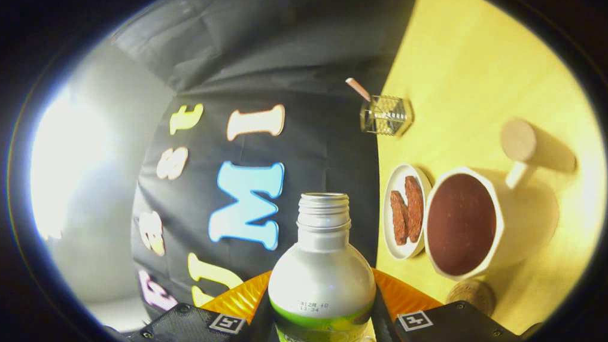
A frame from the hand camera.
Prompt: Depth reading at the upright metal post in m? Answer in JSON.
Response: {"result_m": null}

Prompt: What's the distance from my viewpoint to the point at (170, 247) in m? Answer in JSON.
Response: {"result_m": 0.642}

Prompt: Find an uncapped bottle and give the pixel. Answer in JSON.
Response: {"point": [321, 280]}

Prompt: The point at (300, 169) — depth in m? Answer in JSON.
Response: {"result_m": 0.659}

